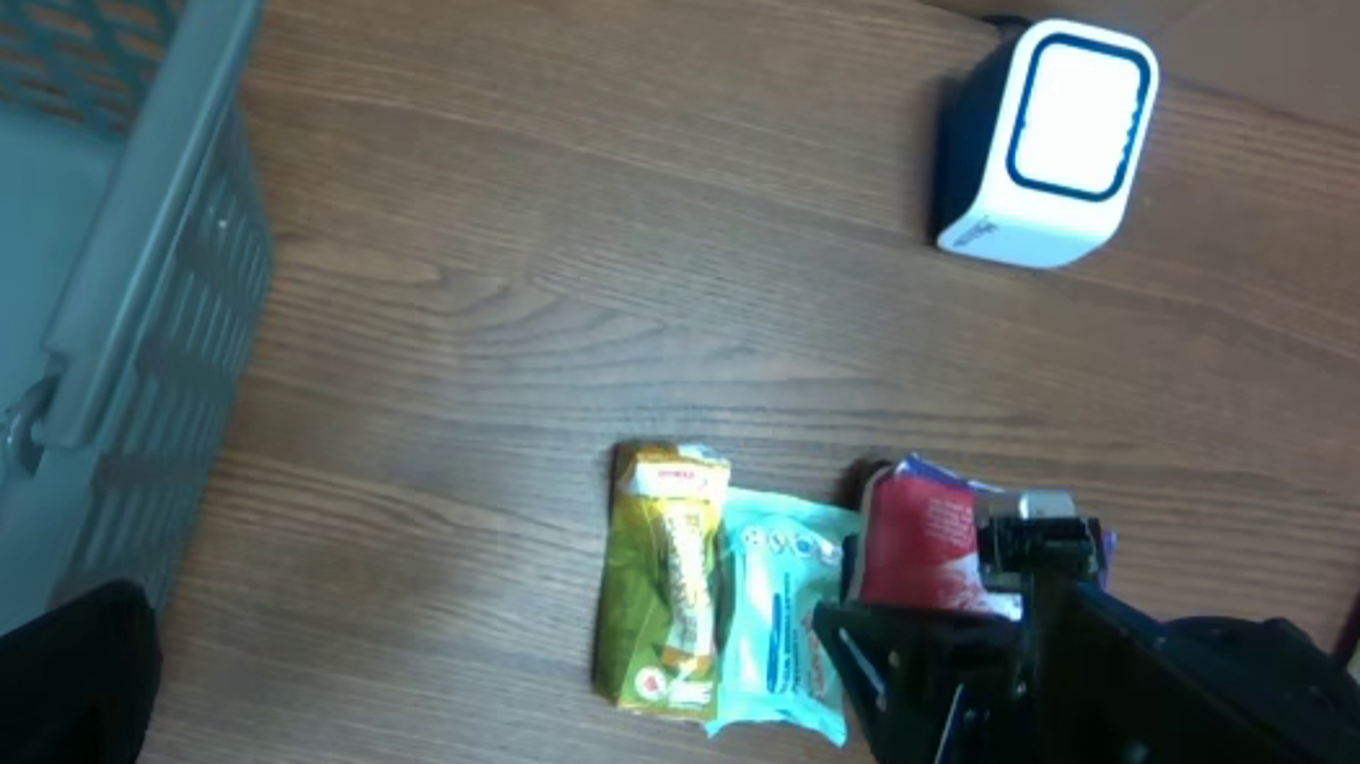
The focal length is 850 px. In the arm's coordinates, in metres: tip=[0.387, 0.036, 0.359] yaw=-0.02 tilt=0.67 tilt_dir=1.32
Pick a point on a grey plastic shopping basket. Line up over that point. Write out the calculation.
Grey plastic shopping basket: at (14, 234)
Going straight down, the gripper lands at: (456, 522)
Offset right in the image ≈ -0.229 m
Offset up in the image ≈ 0.142 m
Image right, in the arm's axes = (cos(yaw), sin(yaw)) = (cos(-0.02), sin(-0.02)) = (1.000, -0.020)
Image up, in the arm's axes = (-sin(yaw), cos(yaw)) = (0.020, 1.000)
Move = offset right × image right + offset up × image up = -0.229 × (1.000, -0.020) + 0.142 × (0.020, 1.000) = (-0.226, 0.147) m
New position = tip + move = (0.387, 0.036) + (-0.226, 0.147) = (0.161, 0.183) m
Length of the move = √((-0.226)² + 0.147²) = 0.270 m
Lined up before moving (within 0.02 m)? 0.270 ≥ 0.02, so no
